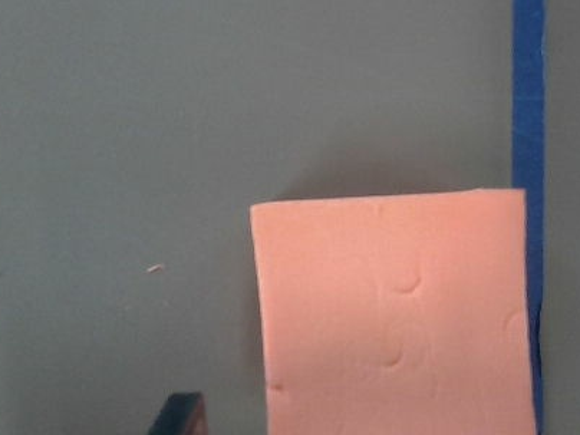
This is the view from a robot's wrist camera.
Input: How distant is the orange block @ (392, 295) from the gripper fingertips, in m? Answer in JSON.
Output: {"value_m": 0.034}
